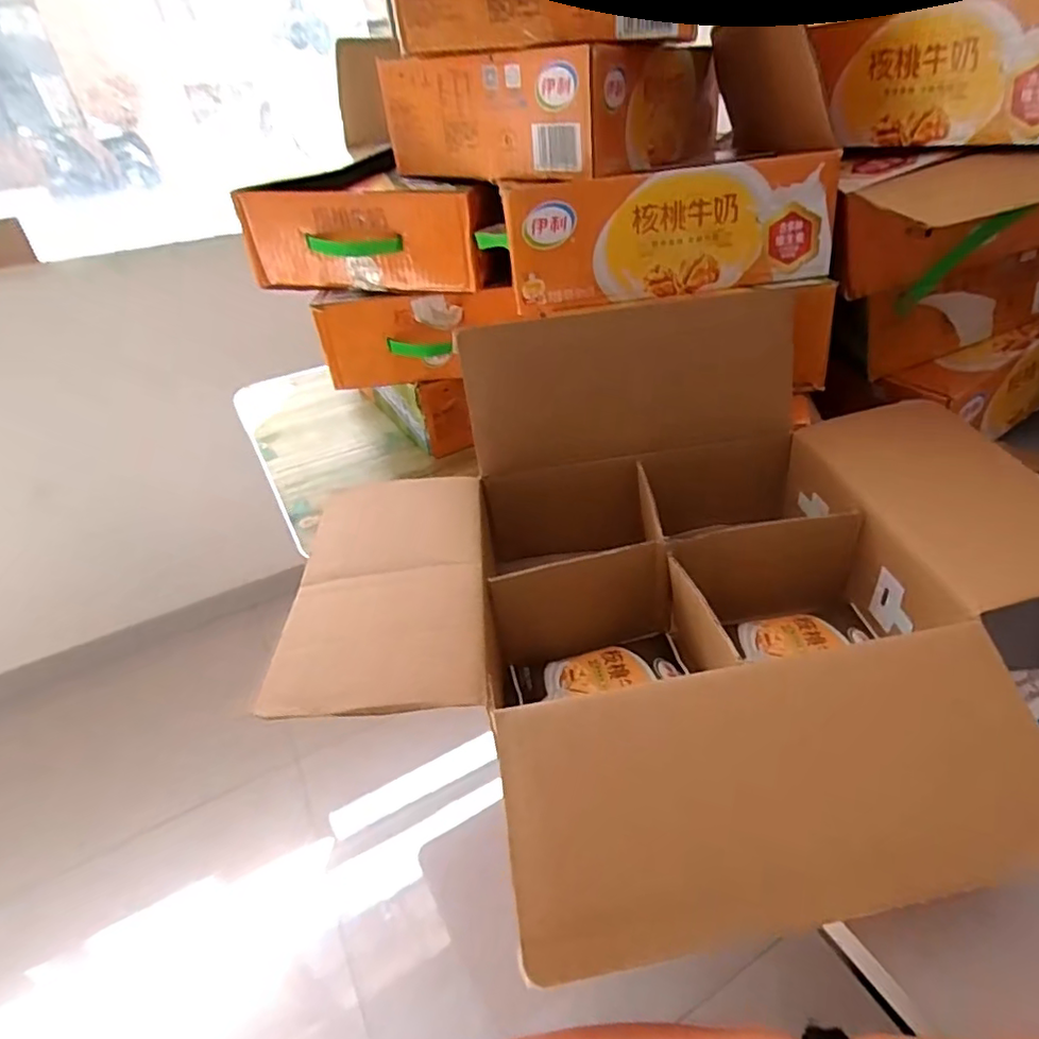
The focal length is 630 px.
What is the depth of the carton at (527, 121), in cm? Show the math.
Edge pixels: (387, 125), (717, 102)
Real span: about 37.9 cm
Span in pixels = sqrt((717 - 387)^2 + (125 - 102)^2) = 331 px
Depth = focal length * real span / span in pixels = 630 * 37.9 / 331 = 72.1 cm
